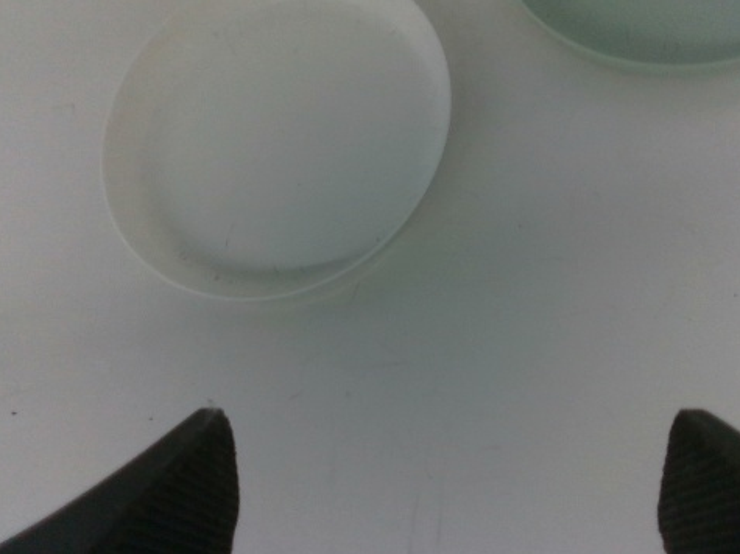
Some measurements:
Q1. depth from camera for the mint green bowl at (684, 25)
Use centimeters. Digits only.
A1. 33.4

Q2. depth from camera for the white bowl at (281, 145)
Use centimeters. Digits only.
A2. 37.5

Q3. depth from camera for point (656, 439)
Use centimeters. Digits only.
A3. 28.9

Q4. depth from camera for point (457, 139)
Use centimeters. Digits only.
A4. 35.0

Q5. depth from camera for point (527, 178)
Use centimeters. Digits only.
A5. 33.5

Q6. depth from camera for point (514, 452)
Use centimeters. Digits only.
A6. 30.3

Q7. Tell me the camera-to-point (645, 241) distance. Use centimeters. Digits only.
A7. 30.9

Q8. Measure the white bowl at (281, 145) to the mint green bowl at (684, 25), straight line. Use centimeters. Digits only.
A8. 20.9

